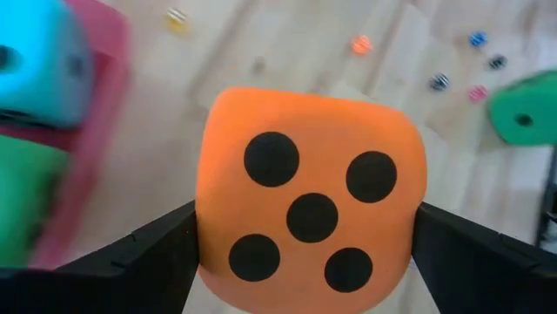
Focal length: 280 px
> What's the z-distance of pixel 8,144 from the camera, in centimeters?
15.7 centimeters.
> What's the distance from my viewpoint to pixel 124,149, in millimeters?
245 millimeters, roughly.
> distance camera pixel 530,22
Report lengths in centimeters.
I'd say 45.1 centimeters.
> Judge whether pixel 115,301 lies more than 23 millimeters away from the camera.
yes
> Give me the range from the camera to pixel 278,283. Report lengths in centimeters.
Its depth is about 9.5 centimeters.
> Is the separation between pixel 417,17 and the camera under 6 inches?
no
